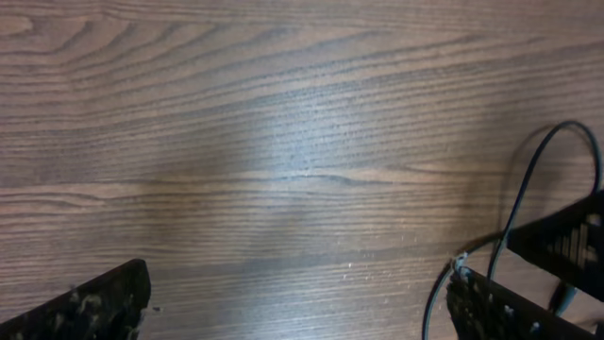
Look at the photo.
Question: Is the spot at pixel [582, 326] at less than 230 mm from the camera? Yes or no?
Answer: No.

Question: Work out which of the spot at pixel [380, 29] and the spot at pixel [28, 178] is closer to the camera.
Answer: The spot at pixel [28, 178], by the look of it.

Question: Under 170 mm from the camera, the spot at pixel [461, 116]? Yes or no?
Answer: No.

Question: what is distance of the spot at pixel [227, 236] to the camera
Answer: It's about 248 mm away.

